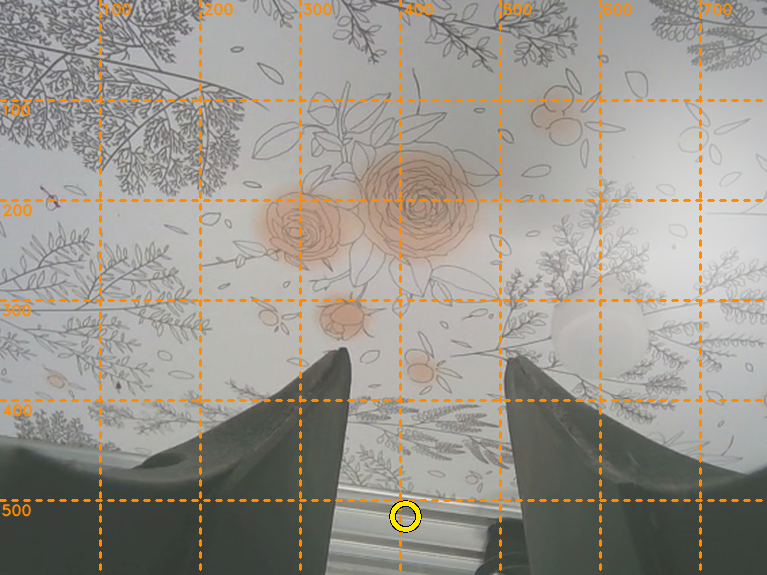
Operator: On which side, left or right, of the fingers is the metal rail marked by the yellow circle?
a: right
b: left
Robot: b
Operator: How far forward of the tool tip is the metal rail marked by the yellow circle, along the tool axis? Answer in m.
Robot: 0.006 m
